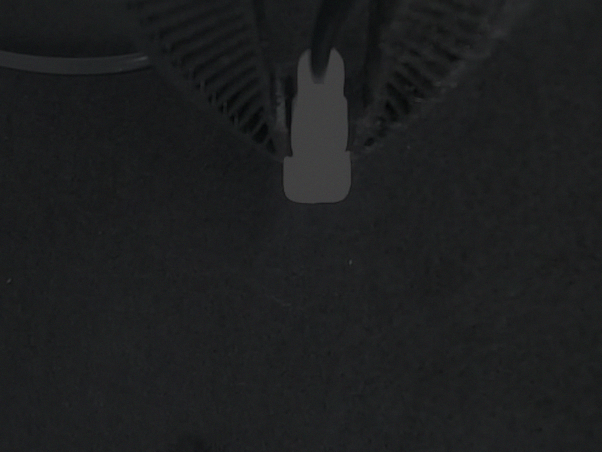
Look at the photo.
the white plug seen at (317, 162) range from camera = 12.6 cm
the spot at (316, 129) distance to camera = 12.1 cm
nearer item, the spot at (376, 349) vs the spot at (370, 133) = The spot at (370, 133)
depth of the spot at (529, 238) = 15.9 cm
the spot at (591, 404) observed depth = 16.0 cm
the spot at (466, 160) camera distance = 15.8 cm
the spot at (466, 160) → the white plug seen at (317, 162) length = 5.4 cm
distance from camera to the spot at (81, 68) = 16.5 cm
